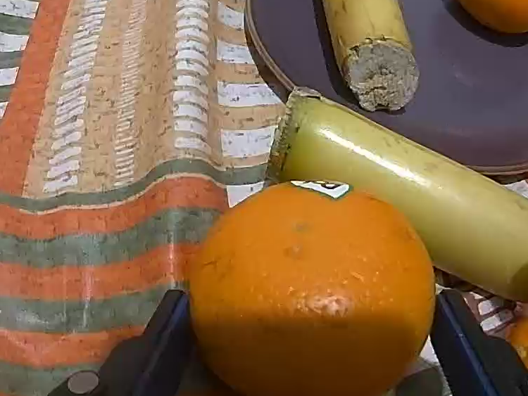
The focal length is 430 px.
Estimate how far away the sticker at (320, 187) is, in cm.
12.1
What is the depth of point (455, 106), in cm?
19.7
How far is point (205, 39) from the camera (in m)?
0.17
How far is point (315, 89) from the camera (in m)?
0.18
